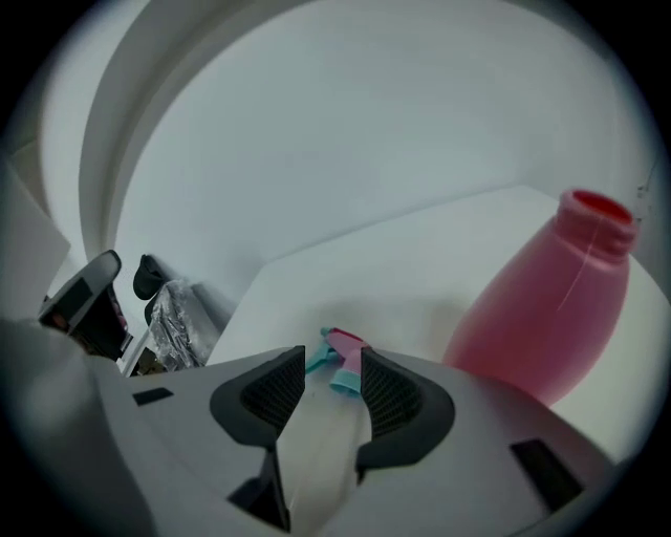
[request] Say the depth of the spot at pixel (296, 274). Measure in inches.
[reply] 14.2 inches
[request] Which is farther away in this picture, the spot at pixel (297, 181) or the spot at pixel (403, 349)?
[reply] the spot at pixel (297, 181)
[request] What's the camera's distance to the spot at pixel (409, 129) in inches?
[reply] 9.7 inches
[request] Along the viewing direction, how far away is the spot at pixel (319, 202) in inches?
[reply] 14.4 inches
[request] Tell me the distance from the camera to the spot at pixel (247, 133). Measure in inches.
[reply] 10.4 inches
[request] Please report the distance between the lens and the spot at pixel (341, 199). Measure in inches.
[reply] 14.1 inches
